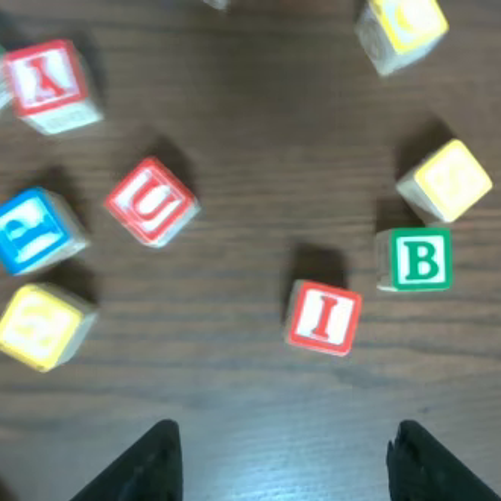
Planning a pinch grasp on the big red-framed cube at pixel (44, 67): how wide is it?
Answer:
3.4 centimetres
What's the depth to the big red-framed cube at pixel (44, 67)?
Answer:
22.1 centimetres
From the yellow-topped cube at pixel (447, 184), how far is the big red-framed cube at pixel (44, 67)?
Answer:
19.4 centimetres
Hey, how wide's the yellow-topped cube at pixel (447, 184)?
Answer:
3.8 centimetres
